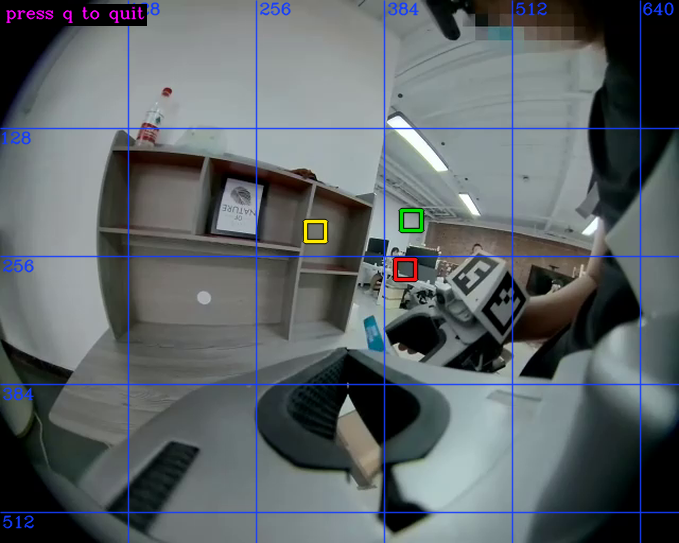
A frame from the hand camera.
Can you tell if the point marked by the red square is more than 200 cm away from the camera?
yes

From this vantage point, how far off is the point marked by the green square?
485 cm

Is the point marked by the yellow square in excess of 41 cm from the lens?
yes

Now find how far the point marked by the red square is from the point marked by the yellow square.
249 cm

